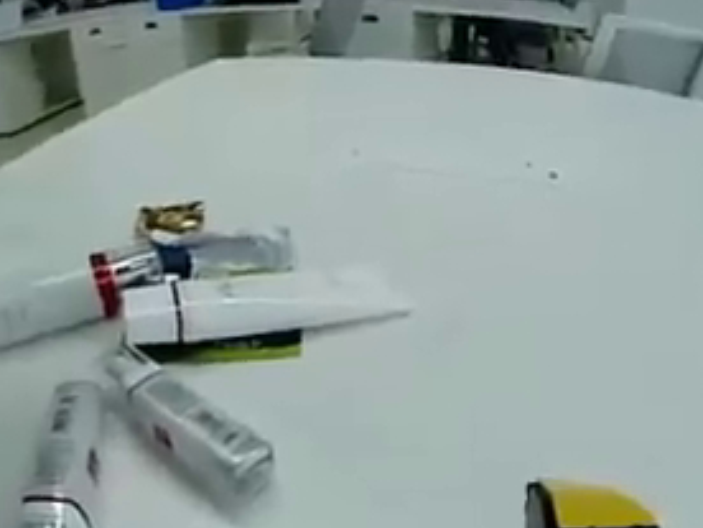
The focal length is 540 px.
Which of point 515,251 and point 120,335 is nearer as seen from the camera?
point 120,335

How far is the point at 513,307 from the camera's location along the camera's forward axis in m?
0.376

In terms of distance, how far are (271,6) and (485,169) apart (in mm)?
2228

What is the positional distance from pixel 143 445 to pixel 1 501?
3.41 inches

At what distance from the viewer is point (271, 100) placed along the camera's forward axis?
84.3 cm

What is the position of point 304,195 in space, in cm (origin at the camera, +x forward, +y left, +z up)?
(53.0, 4.6, 6.8)

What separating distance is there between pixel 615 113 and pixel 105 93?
2783mm

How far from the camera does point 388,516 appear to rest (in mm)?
235

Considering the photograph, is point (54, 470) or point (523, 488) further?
point (523, 488)

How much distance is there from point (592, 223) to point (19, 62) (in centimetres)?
377.4

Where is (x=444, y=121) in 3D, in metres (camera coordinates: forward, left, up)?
(0.741, -0.137, 0.199)

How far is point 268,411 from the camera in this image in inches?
11.49

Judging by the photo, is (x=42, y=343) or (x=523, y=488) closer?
(x=523, y=488)

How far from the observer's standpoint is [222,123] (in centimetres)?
74.2

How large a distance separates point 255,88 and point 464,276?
660 millimetres

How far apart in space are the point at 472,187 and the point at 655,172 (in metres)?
0.275

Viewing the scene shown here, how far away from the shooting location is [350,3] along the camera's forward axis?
2067mm

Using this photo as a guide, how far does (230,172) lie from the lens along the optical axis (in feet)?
1.917

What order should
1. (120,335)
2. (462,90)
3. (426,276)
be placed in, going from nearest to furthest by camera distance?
(120,335) → (426,276) → (462,90)

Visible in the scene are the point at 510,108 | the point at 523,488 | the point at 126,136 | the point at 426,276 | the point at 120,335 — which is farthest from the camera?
the point at 510,108

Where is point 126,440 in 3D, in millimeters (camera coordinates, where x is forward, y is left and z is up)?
(266, 120, -98)

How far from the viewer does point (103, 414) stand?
28.0 cm

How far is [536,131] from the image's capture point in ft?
2.342
